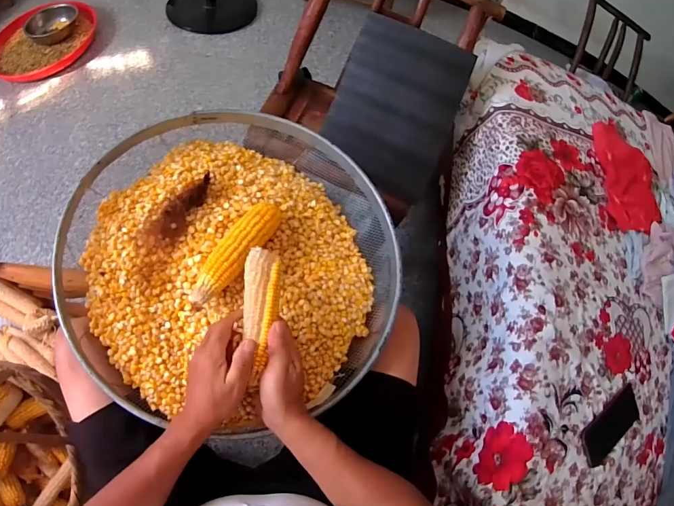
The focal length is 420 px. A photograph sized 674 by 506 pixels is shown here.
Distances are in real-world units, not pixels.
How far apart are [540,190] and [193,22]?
4.594ft

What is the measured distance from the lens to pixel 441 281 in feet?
3.127

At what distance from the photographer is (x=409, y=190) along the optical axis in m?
0.839

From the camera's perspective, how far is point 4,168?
98.5cm

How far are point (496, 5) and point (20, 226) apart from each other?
1322 millimetres

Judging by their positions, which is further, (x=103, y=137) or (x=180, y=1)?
(x=180, y=1)

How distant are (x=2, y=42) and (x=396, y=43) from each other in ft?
5.072

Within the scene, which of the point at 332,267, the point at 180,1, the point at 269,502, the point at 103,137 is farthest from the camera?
the point at 180,1

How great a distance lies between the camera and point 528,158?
739 millimetres

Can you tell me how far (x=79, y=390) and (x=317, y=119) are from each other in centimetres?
72.0

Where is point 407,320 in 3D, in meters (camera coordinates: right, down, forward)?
(0.114, 0.105, 0.653)

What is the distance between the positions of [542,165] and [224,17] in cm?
124.5

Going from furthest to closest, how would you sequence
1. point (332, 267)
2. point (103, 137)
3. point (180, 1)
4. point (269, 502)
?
point (180, 1), point (103, 137), point (332, 267), point (269, 502)

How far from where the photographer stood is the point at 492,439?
0.601 meters

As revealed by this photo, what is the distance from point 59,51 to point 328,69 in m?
1.015

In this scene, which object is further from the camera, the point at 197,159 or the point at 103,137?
the point at 103,137

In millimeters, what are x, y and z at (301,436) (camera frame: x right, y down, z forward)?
(-33, 213, 453)

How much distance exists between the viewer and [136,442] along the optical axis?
0.469 metres

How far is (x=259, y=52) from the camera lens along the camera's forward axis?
1338 mm

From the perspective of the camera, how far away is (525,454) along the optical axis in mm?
542

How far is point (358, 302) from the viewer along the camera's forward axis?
24.84 inches

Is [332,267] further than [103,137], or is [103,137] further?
[103,137]

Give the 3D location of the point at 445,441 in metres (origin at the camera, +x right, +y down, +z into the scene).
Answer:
(0.216, 0.340, 0.704)
